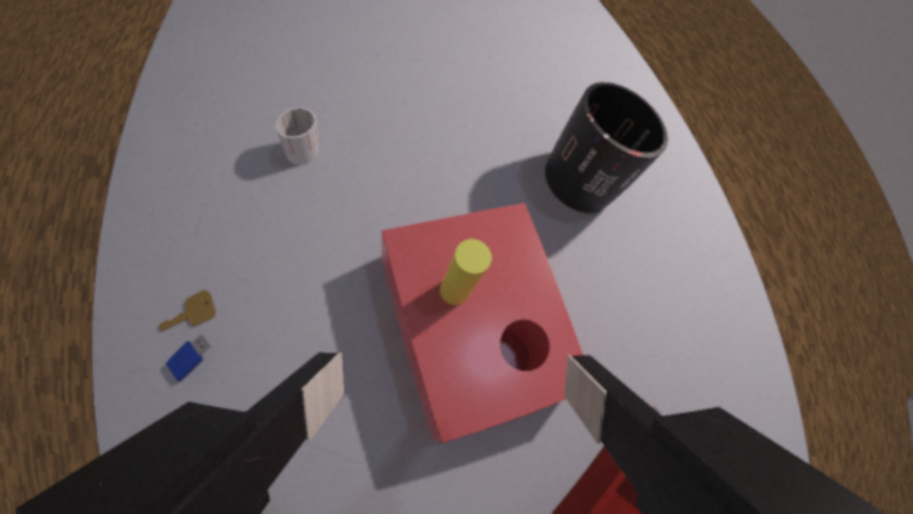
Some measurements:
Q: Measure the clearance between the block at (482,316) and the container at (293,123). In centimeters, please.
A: 11.4
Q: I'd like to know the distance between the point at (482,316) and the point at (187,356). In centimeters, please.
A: 22.8
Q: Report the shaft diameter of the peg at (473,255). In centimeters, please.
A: 2.0
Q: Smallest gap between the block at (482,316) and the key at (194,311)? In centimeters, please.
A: 14.5
